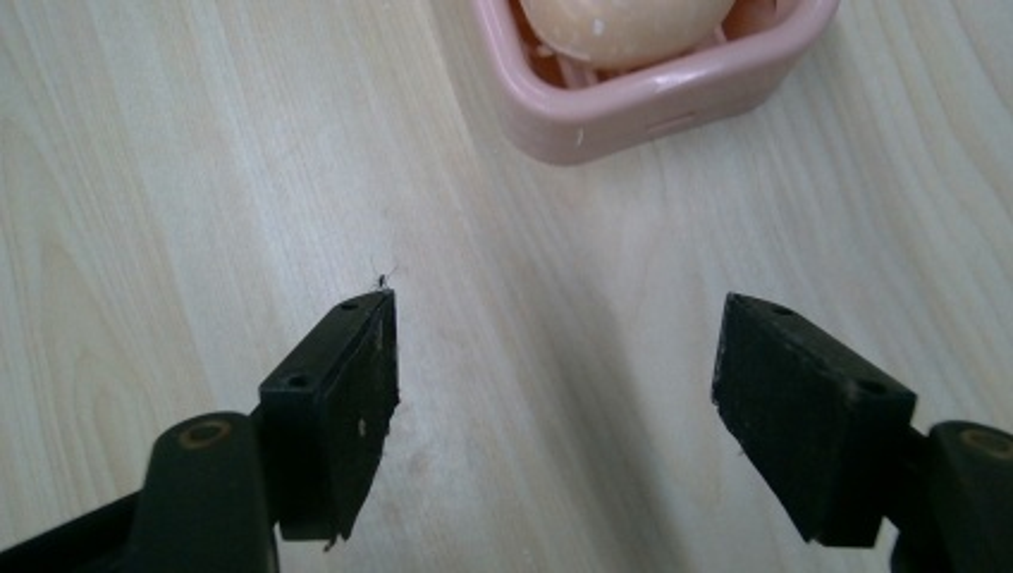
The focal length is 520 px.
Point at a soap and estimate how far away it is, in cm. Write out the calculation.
Position in the image: (622, 27)
Opposite edges: (536, 35), (708, 35)
Apparent size = 708 - 536 = 172 px
Real size ≈ 4.0 cm
Distance = focal length * real size / apparent size = 520 * 4.0 / 172 = 12.1 cm
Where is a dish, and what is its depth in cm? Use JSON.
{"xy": [622, 113], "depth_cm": 12.5}
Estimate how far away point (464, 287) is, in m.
0.157
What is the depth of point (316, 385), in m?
0.066
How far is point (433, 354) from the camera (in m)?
0.157
